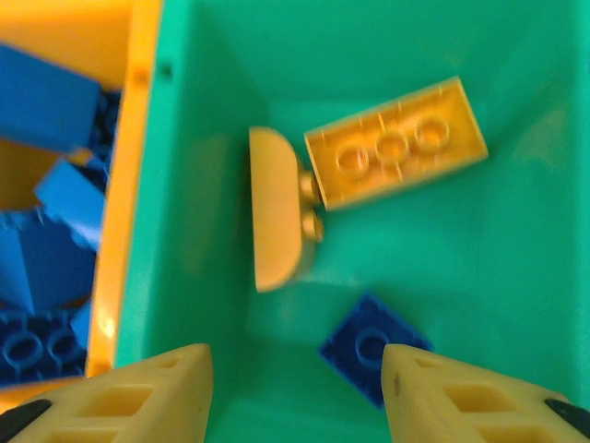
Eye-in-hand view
Operator: If you cut the photo in half but wanted to keep the part of the green bin at (477, 253), which half would you keep, left or right?
Robot: right
Operator: If the image is revealed gradually from the bottom up, which of the yellow-orange lego at (422, 136) or the blue brick at (353, 351) appears last?
Robot: the yellow-orange lego
Operator: If detections are sorted by top-left-origin y in ascending order, which comes first, the yellow-orange lego at (422, 136) or the blue brick at (353, 351)?
Robot: the yellow-orange lego
Operator: Ignoring the half of the frame that the yellow-orange lego at (422, 136) is in, which half remains to look at, left or right?
Robot: left
